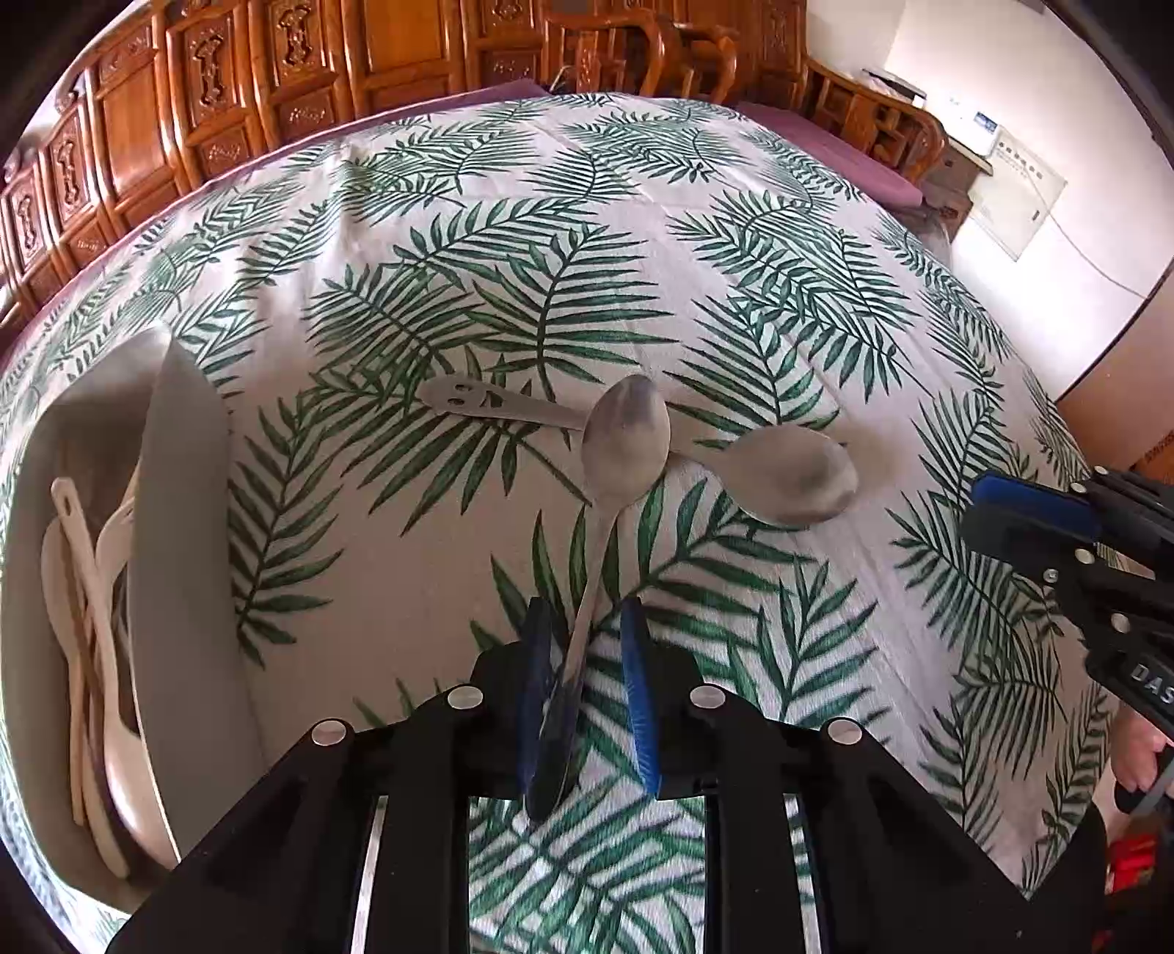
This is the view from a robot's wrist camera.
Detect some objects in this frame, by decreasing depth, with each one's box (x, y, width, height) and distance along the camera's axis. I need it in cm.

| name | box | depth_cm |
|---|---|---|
| metal spoon | [416, 375, 442, 151] | 14.9 |
| metal spoon | [525, 375, 145, 447] | 14.8 |

